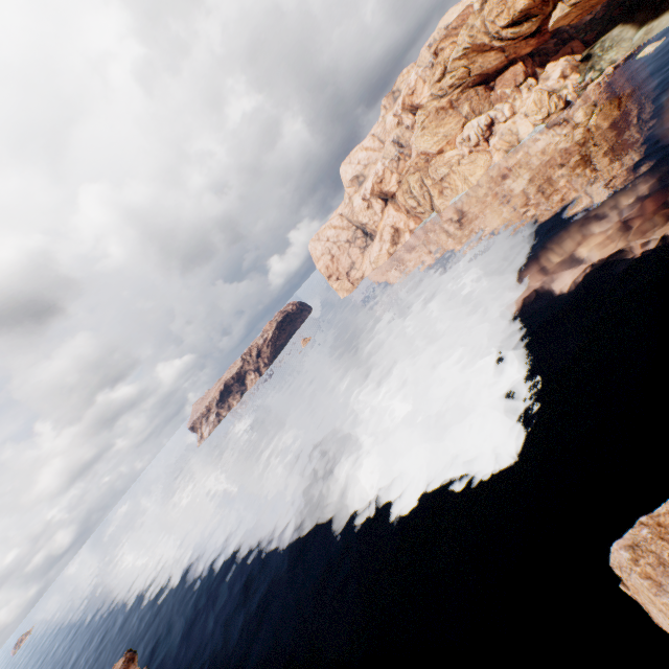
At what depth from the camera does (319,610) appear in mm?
35969

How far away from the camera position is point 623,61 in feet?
255

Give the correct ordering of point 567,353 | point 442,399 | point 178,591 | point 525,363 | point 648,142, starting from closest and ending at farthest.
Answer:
point 567,353 → point 525,363 → point 442,399 → point 648,142 → point 178,591

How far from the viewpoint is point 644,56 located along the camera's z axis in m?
69.9

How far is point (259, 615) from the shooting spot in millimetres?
43312

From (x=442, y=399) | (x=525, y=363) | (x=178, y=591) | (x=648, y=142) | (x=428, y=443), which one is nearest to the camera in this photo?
(x=525, y=363)

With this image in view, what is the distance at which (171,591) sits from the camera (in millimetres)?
72188

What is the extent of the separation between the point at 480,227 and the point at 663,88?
33.8 m

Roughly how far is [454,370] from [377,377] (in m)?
20.0

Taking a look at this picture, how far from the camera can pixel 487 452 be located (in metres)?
33.0

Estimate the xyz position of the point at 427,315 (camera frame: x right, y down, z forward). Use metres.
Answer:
(18.41, -3.85, 66.56)

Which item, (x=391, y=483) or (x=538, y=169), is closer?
(x=391, y=483)

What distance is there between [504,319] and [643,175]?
25.3 m

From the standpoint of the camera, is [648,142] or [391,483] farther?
[648,142]

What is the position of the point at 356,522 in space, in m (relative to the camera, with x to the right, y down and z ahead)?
(2.75, 22.96, 40.94)

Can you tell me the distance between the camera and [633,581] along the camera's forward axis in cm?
1828

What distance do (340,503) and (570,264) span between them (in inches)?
1721

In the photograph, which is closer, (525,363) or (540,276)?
(525,363)

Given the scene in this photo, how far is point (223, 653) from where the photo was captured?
43.8 meters

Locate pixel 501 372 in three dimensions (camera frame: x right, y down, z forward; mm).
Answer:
(19517, 4466, 39156)

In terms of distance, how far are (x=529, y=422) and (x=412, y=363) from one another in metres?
26.8

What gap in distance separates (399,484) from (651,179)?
160 feet

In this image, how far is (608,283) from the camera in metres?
35.6
